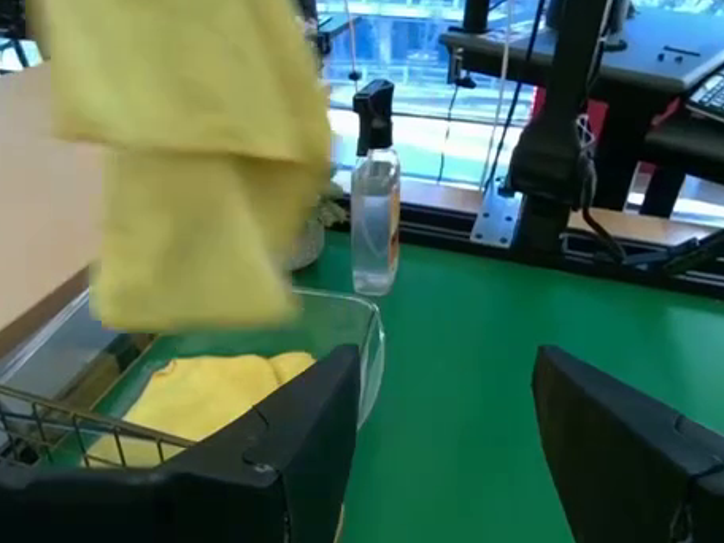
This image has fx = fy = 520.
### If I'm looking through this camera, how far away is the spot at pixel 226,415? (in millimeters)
388 mm

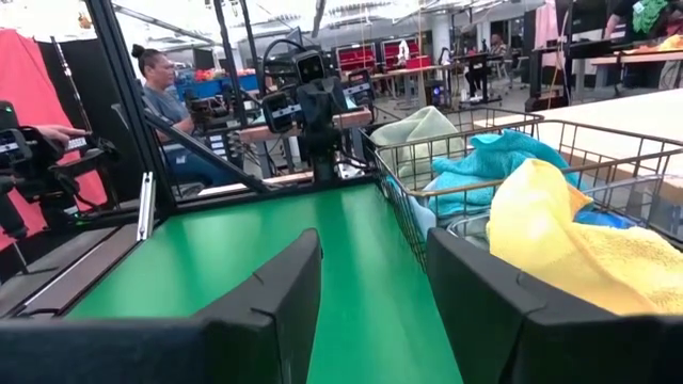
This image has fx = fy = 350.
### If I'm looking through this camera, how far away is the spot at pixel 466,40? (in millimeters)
4886 mm

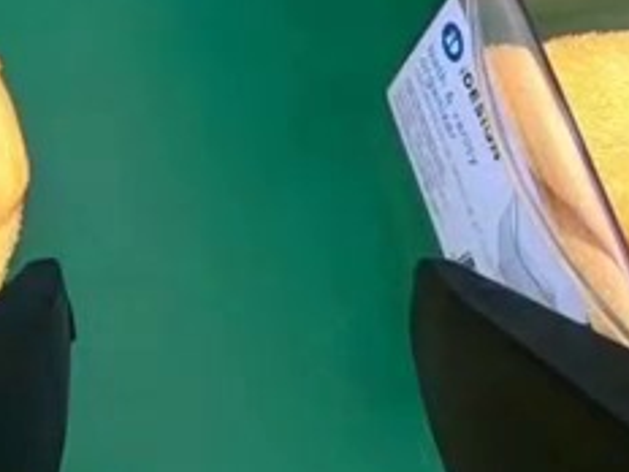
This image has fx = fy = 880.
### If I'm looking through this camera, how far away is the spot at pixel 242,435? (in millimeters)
290 mm

